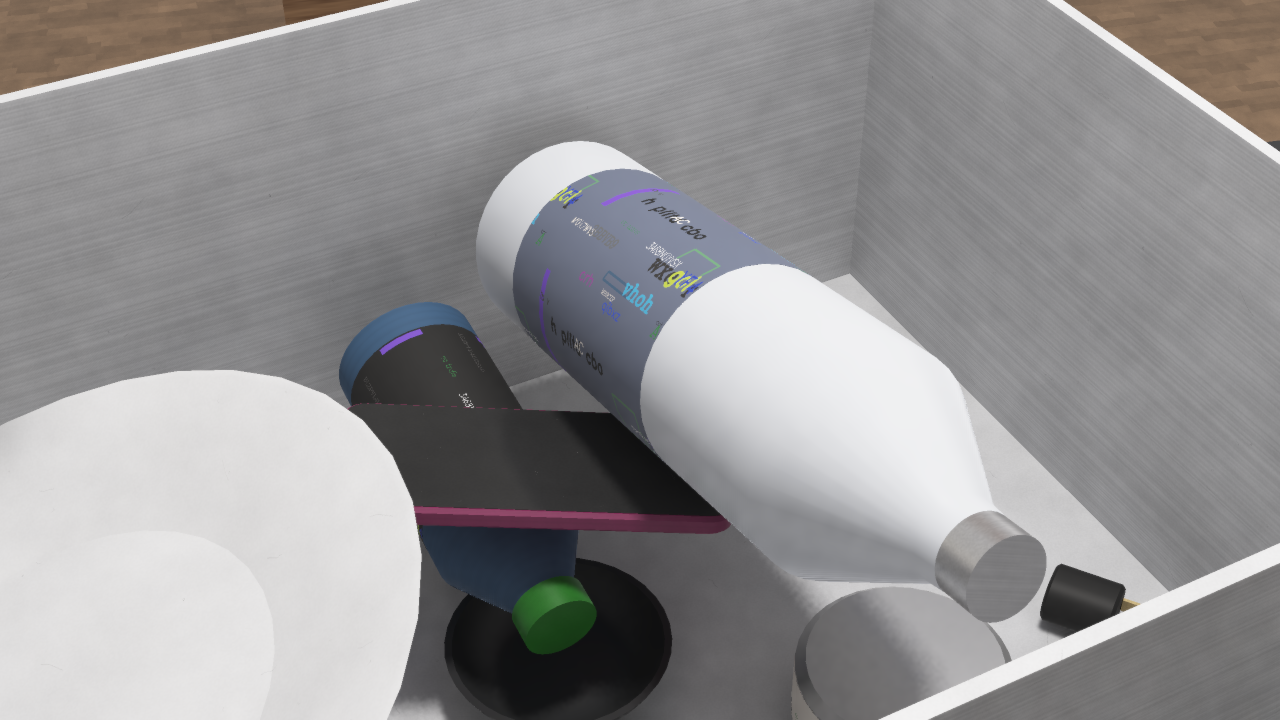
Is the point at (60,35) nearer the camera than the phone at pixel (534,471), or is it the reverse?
phone at pixel (534,471)

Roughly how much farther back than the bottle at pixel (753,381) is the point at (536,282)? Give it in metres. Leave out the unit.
0.126

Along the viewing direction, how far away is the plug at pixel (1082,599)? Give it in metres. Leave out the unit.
0.732

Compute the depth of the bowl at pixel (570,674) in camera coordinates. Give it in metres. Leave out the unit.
0.723

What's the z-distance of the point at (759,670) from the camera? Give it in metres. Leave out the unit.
0.730

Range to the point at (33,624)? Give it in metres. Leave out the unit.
0.552

